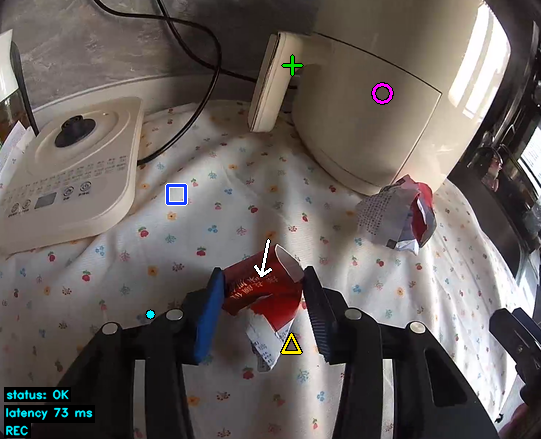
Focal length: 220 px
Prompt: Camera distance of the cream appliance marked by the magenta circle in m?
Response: 0.139

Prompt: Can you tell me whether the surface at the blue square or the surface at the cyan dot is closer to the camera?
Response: surface at the cyan dot

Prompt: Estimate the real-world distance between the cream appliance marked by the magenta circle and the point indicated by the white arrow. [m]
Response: 0.161

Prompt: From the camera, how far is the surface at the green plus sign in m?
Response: 0.168

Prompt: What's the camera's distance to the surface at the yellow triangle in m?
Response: 0.117

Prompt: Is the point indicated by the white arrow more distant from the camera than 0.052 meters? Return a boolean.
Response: True

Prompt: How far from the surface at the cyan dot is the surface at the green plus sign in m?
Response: 0.228

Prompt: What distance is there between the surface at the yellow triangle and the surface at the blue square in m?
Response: 0.141

